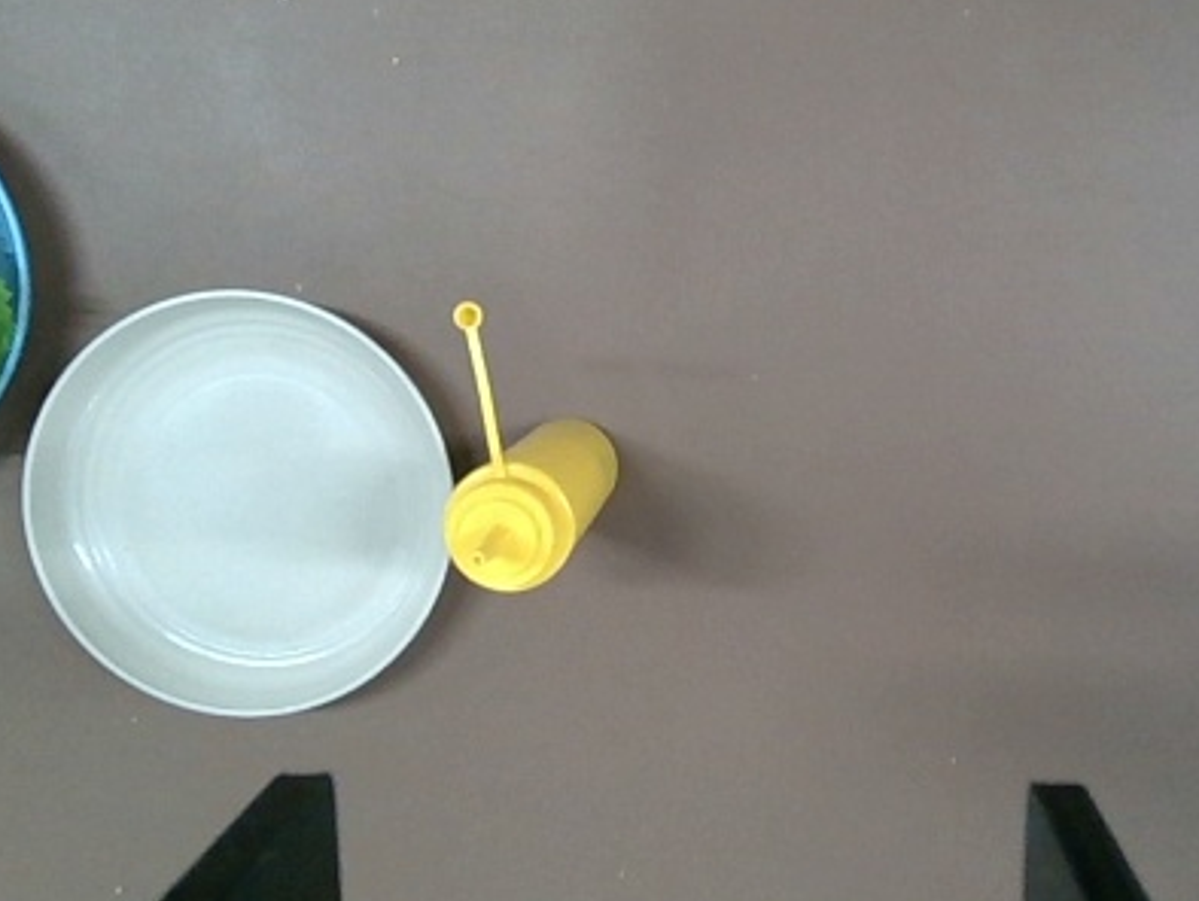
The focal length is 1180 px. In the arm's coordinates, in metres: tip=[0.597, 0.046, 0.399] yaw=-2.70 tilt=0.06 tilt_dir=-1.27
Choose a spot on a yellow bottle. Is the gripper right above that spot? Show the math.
Yellow bottle: at (521, 512)
Spot straight below the gripper: (731, 458)
Gap right in the image ≈ -0.071 m
Gap up in the image ≈ -0.001 m
Image right, in the arm's axes = (cos(yaw), sin(yaw)) = (cos(-2.70), sin(-2.70)) = (-0.904, -0.427)
Image up, in the arm's axes = (-sin(yaw), cos(yaw)) = (0.427, -0.904)
Move = gap right · image right + gap up · image up = -0.071 · (-0.904, -0.427) + (-0.001) · (0.427, -0.904) = (0.064, 0.031) m
New position = tip + move = (0.597, 0.046) + (0.064, 0.031) = (0.661, 0.077) m
Length of the move = √(0.064² + 0.031²) = 0.071 m
Lined up (within 0.02 m)? 0.071 ≥ 0.02, so no
